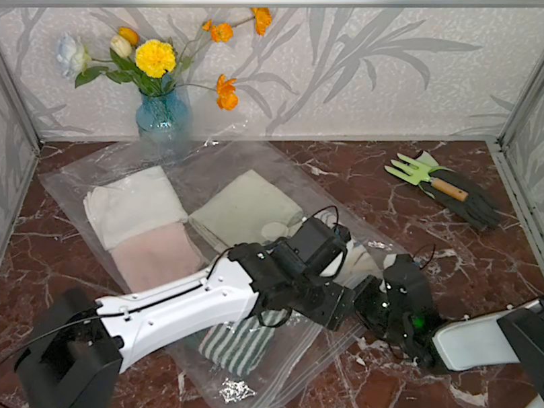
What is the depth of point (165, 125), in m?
1.110
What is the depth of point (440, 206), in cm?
110.3
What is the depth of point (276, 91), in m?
1.169
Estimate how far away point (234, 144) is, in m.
1.214
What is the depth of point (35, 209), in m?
1.103
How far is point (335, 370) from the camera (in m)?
0.875
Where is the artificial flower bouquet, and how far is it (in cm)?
(152, 65), 92.3 cm
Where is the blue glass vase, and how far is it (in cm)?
(159, 119), 112.8 cm
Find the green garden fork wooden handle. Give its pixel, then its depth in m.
(440, 185), 1.117 m
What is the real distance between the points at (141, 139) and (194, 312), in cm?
69.8
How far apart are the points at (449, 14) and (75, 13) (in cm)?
76.8
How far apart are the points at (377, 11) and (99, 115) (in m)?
0.689
